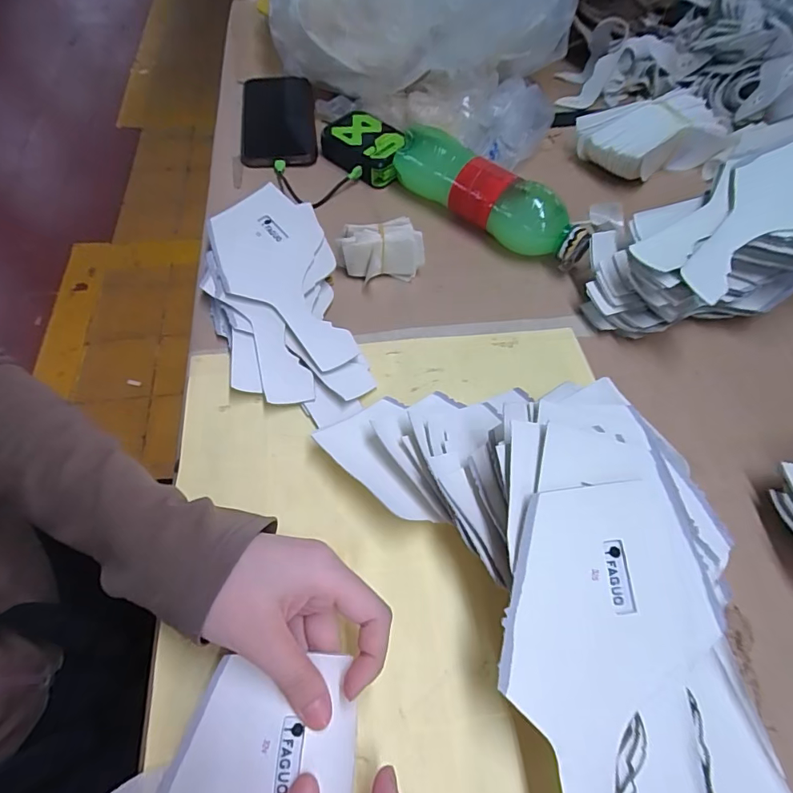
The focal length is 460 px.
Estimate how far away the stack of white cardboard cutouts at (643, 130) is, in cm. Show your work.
Edges: (579, 159), (718, 119)
True size ~ 15.9 cm
Apparent size = sqrt((718 - 579)**2 + (159 - 119)**2) = 145 px
Depth = focal length * true size / apparent size = 460 * 15.9 / 145 = 50.4 cm
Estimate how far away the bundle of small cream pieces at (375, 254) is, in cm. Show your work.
Edges: (336, 249), (424, 249)
True size ~ 7.9 cm
Apparent size = 424 - 336 = 88 px
Depth = focal length * true size / apparent size = 460 * 7.9 / 88 = 41.3 cm
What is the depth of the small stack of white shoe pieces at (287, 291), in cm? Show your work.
Edges: (247, 196), (321, 428)
True size ~ 20.1 cm
Apparent size = sqrt((321 - 247)**2 + (428 - 196)**2) = 244 px
Depth = focal length * true size / apparent size = 460 * 20.1 / 244 = 37.9 cm
